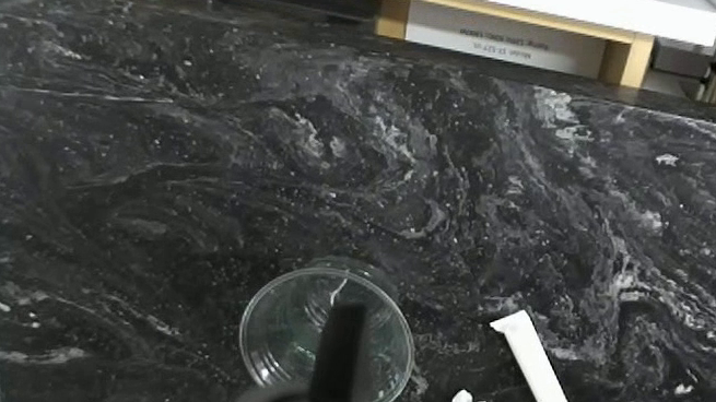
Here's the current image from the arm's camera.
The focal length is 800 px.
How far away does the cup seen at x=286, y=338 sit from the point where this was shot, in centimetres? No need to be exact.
Roughly 55 centimetres
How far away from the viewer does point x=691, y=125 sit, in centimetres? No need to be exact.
Roughly 44 centimetres
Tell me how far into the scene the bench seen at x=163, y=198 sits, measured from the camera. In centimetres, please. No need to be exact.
Roughly 52 centimetres
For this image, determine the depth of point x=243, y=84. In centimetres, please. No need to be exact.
Roughly 48 centimetres
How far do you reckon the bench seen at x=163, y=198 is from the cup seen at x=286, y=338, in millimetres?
Roughly 124 millimetres
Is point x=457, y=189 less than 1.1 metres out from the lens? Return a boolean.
True
